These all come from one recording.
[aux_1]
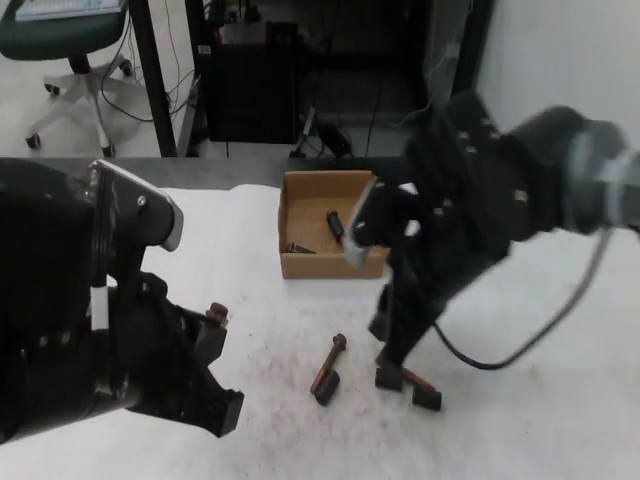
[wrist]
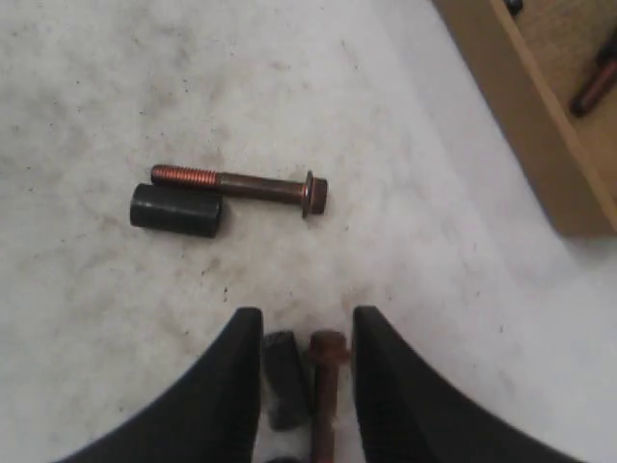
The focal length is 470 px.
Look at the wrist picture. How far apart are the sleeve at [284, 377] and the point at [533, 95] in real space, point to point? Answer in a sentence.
Taking depth into account, the sleeve at [284, 377] and the point at [533, 95] are 15.0 cm apart.
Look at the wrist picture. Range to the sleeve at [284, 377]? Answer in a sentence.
The range from the camera to the sleeve at [284, 377] is 18.8 cm.
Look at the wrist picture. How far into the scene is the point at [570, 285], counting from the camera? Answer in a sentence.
From where the picture was taken, the point at [570, 285] is about 22.2 cm away.
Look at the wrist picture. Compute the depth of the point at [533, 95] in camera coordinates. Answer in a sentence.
The depth of the point at [533, 95] is 19.3 cm.
